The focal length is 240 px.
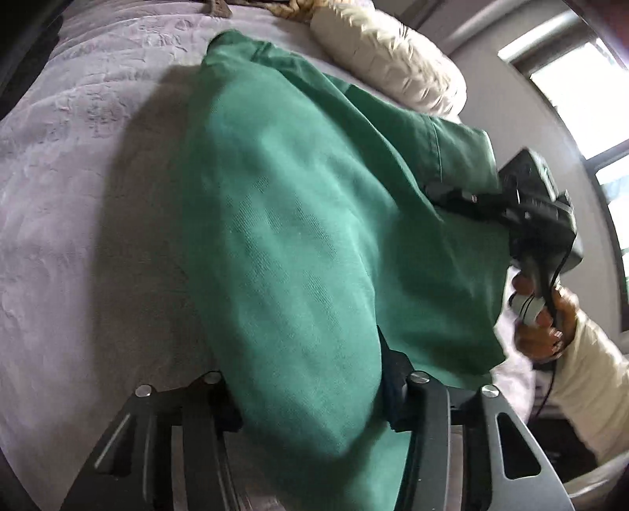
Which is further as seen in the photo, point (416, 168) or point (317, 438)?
point (416, 168)

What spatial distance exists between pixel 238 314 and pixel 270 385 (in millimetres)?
25

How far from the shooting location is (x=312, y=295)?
0.082 m

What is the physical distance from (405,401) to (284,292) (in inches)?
2.29

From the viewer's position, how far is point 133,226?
12.3 centimetres

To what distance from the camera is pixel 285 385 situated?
0.071 m

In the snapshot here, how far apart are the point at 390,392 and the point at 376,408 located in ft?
0.035

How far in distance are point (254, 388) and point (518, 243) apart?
0.671 feet

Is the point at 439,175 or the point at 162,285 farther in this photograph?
the point at 439,175

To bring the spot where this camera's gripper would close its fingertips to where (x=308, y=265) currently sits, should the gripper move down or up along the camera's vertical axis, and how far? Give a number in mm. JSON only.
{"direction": "up", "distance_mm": 36}

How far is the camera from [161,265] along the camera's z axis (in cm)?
12.7

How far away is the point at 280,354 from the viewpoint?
0.074 meters

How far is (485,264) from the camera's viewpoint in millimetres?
156

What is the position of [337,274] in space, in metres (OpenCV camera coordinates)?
(0.008, 0.003, 0.090)

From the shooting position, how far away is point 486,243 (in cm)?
15.6

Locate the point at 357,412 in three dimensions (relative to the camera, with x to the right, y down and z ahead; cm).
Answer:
(1.5, 5.2, 7.6)

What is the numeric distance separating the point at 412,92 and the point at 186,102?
0.347 metres

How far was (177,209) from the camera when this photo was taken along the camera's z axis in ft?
0.453

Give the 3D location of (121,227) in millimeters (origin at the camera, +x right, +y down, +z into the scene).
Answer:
(-126, -26, 119)

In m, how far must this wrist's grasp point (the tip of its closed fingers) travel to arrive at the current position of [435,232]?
0.107

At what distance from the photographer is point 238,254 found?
0.258ft

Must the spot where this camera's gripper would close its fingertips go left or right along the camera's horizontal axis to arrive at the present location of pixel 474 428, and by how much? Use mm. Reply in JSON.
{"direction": "right", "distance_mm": 52}

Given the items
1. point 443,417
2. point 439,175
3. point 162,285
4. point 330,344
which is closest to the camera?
point 443,417

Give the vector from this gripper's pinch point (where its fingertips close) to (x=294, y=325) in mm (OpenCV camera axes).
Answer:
(-7, -16, -53)

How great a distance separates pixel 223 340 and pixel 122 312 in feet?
0.299

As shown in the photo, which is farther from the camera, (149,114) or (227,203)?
(149,114)

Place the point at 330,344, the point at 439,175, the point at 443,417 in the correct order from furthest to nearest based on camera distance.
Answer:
the point at 439,175 → the point at 330,344 → the point at 443,417
